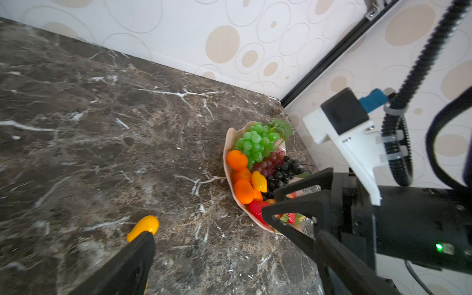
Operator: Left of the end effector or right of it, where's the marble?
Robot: Left for the marble.
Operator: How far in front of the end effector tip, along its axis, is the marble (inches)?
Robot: 8 in or so.
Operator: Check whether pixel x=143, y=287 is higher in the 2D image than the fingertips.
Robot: No.
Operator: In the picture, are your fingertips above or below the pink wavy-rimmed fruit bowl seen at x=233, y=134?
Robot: The fingertips appear below the pink wavy-rimmed fruit bowl seen at x=233, y=134 in the picture.
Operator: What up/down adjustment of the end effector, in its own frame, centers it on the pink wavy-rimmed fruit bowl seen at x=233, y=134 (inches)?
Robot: You'd move 2 in down.
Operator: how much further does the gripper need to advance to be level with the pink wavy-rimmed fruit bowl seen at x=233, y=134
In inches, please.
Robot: 11 in or so.
